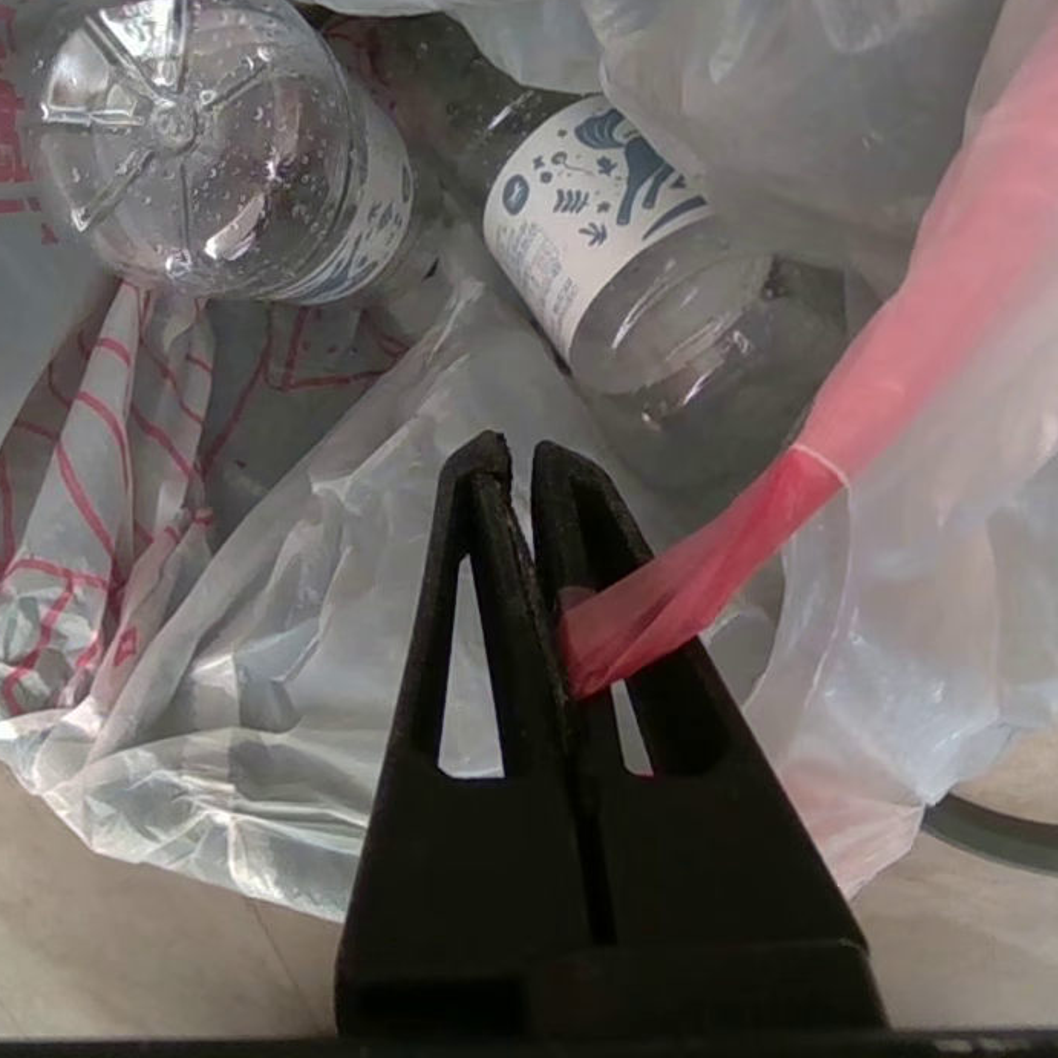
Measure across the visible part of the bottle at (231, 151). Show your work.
Physical span ≈ 6.3 cm
Opposite edges: (103, 261), (336, 62)
Span in pixels = √((336 − 103)² + (261 − 62)²) = 306 px
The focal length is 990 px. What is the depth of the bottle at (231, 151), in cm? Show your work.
Distance from the camera = focal length × physical span ÷ span in pixels = 990 × 6.3 ÷ 306 = 20.4 cm
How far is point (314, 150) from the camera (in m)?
0.200
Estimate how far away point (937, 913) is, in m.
0.516
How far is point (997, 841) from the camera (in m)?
0.478
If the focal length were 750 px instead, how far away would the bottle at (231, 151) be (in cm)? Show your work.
Distance from the camera = focal length × physical span ÷ span in pixels = 750 × 6.3 ÷ 306 = 15.4 cm
